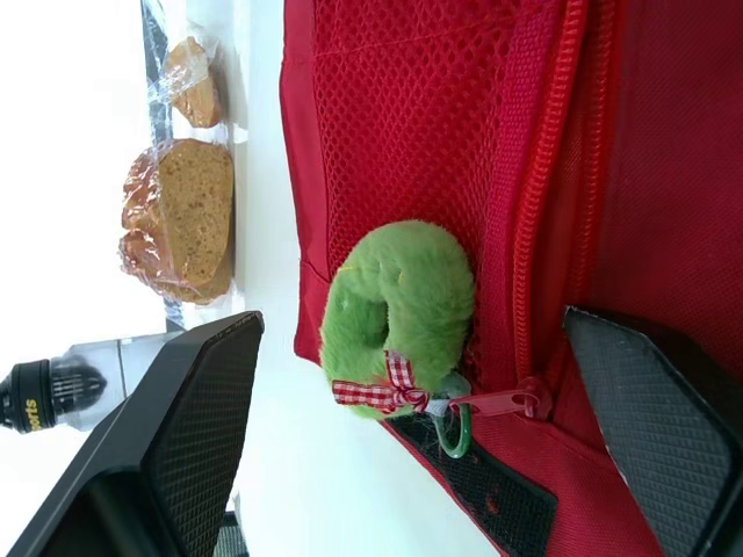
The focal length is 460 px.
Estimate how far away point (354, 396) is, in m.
0.115
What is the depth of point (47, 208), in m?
0.594
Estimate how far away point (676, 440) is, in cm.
6.5
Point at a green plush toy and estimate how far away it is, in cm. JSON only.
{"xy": [401, 301], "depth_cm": 10.6}
